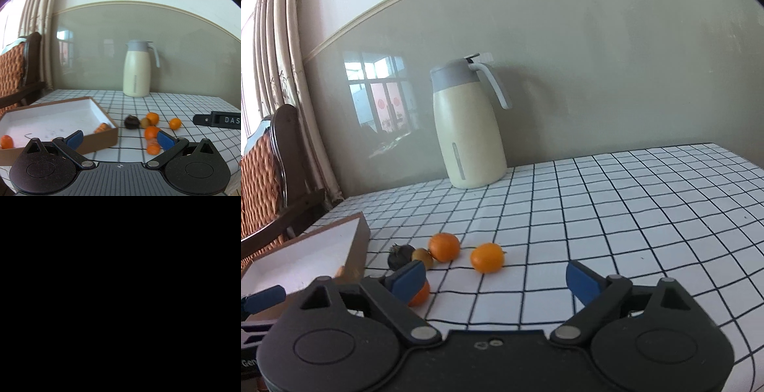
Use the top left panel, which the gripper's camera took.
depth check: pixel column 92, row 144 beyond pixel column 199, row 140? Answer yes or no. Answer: no
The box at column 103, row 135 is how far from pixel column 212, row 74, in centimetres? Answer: 82.6 cm
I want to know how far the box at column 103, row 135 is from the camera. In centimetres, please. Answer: 20.4 cm
